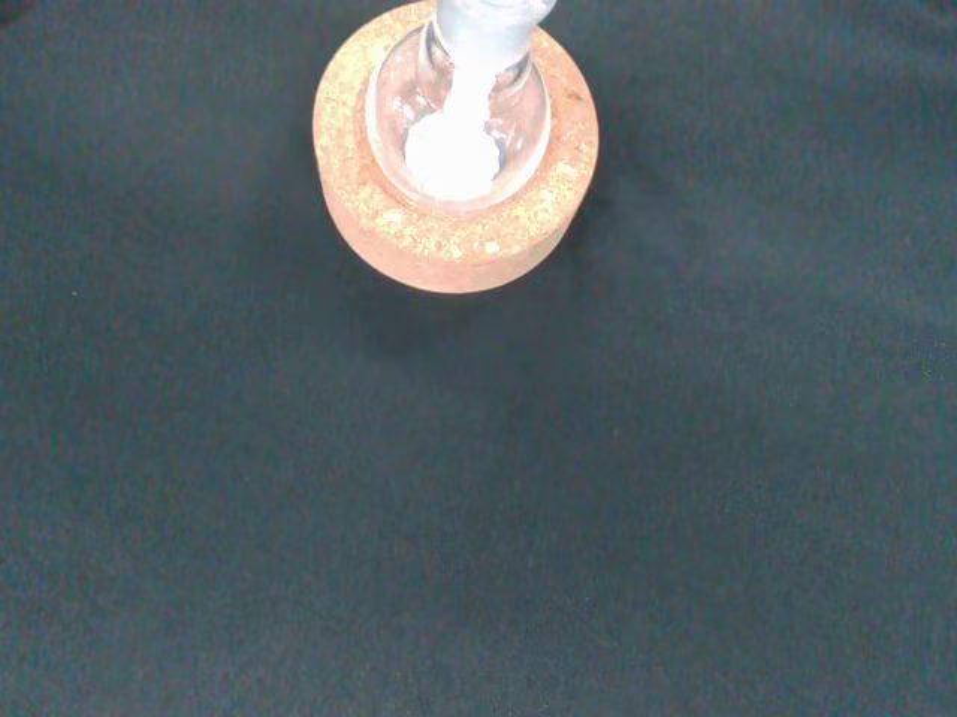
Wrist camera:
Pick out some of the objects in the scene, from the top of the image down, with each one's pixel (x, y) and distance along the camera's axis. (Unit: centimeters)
clear glass flask: [458, 112], 22.7 cm
cork ring stand: [489, 248], 24.4 cm

